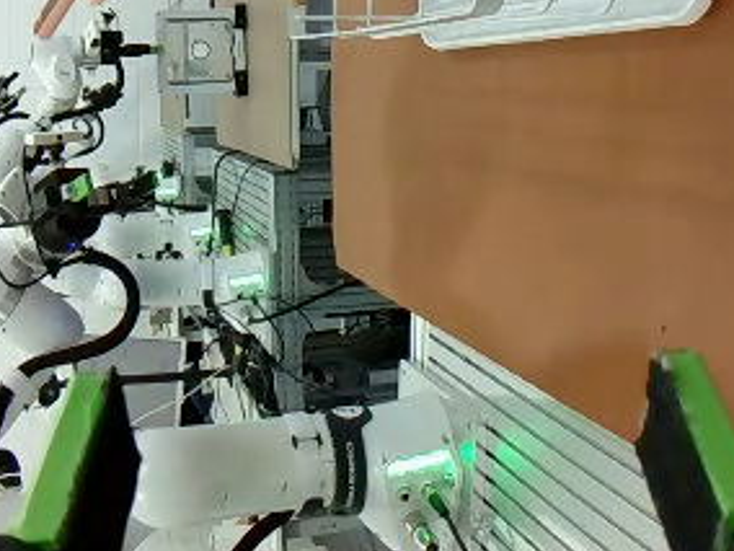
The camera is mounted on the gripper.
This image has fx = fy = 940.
The range from the camera to the spot at x=582, y=257 is 64.5 centimeters.
Of the spot at x=515, y=510 and the spot at x=650, y=541, the one with the larger depth is the spot at x=515, y=510.
The distance from the camera to the spot at x=650, y=301 is 57.0 centimeters.
The spot at x=363, y=143 sits 111.0 centimeters from the camera.
Along the camera's viewing axis, the spot at x=50, y=345 is 118.9 centimeters out.
Looking through the camera, the spot at x=324, y=244 is about 227.0 centimeters away.
